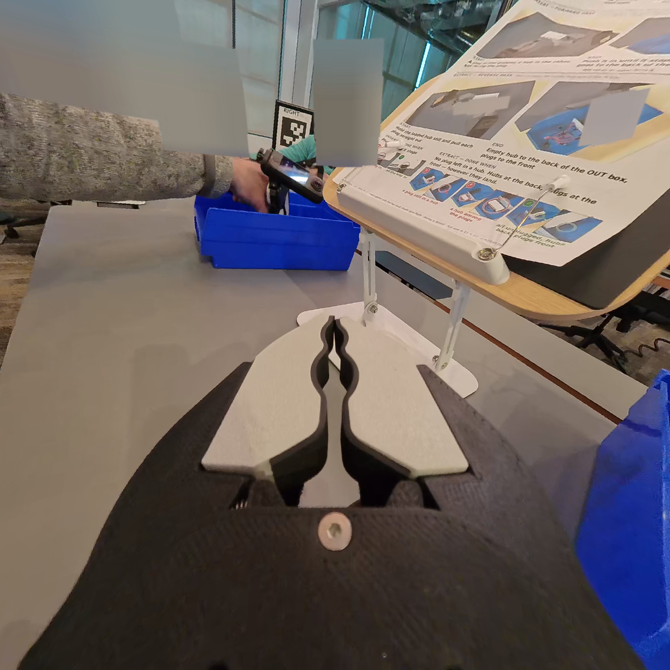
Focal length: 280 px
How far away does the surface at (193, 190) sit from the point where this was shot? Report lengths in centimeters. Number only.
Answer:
45.1
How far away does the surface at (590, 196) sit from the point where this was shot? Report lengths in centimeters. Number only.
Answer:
20.4
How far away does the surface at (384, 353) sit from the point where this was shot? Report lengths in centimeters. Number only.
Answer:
10.1
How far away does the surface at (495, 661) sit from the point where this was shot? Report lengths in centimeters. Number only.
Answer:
3.8
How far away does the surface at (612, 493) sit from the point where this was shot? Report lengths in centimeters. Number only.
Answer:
21.7
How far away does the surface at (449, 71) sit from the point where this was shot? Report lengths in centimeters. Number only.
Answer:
34.9
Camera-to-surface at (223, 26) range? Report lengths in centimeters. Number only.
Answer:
380.9
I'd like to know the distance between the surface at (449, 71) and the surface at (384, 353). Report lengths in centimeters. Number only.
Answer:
43.4
